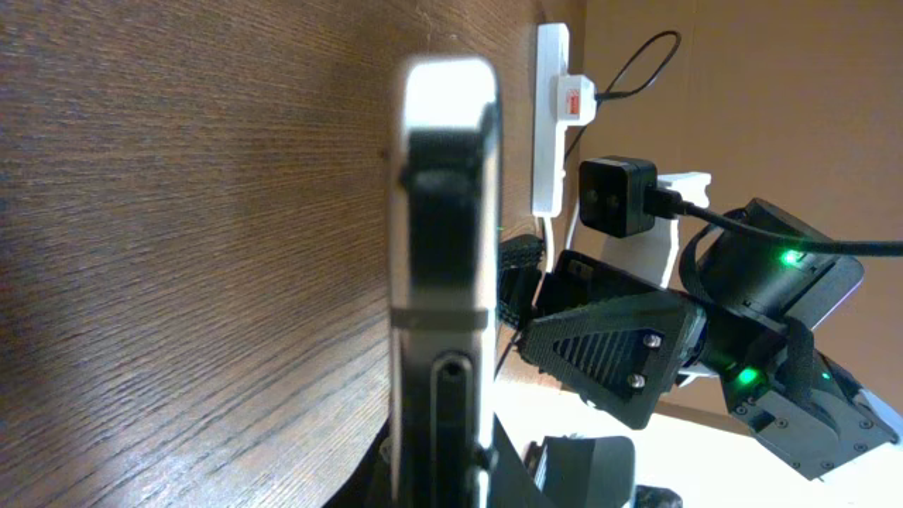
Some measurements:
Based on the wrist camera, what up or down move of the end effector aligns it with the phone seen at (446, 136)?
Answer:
Up by 2.4 in
